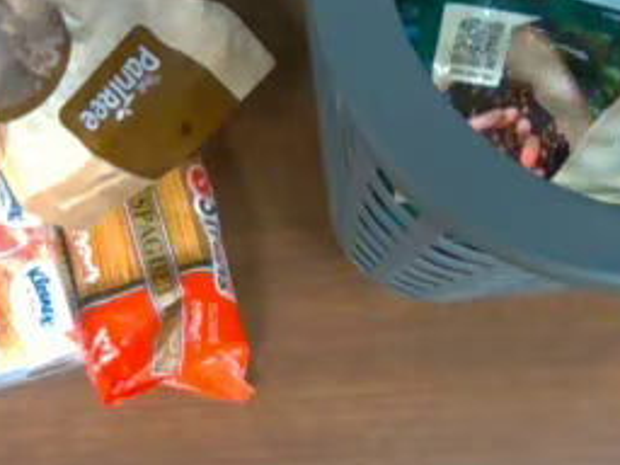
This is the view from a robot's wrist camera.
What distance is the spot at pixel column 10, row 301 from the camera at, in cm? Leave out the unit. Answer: 36.6
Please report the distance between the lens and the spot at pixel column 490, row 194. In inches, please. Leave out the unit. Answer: 6.9
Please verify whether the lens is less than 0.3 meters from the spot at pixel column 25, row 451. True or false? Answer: False
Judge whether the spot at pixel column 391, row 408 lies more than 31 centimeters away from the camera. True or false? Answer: True
